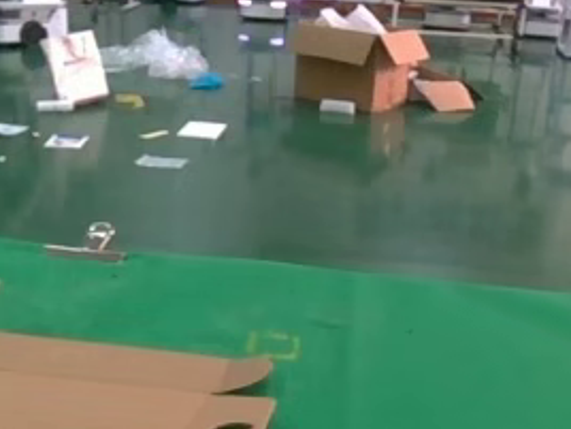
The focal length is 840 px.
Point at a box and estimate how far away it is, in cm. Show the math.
Position in the image: (356, 67)
Edges: (296, 63), (409, 73)
Size in the image = √((409 − 296)² + (73 − 63)²) = 113 px
Actual size ≈ 56.6 cm
Depth = focal length × actual size ÷ size in the image = 840 × 56.6 ÷ 113 = 420.7 cm
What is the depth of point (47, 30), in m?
4.63
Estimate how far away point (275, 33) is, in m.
5.50
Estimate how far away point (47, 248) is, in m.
0.77
